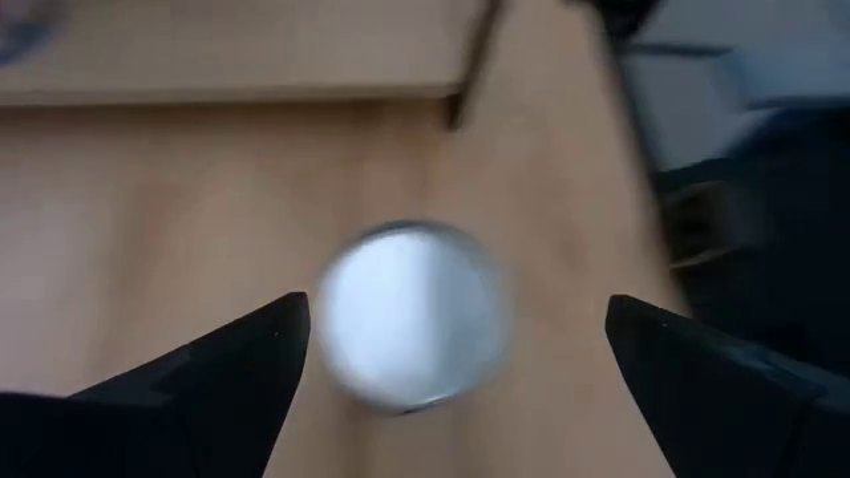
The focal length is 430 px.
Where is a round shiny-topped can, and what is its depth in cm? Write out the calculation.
Position in the image: (408, 315)
Edges: (377, 227), (444, 400)
Span in pixels = √((444 − 377)² + (400 − 227)²) = 186 px
Physical span ≈ 6.5 cm
Depth = focal length × physical span / span in pixels = 430 × 6.5 / 186 = 15.0 cm
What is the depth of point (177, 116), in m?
0.275
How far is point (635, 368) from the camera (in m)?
0.095
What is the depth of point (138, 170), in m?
0.256
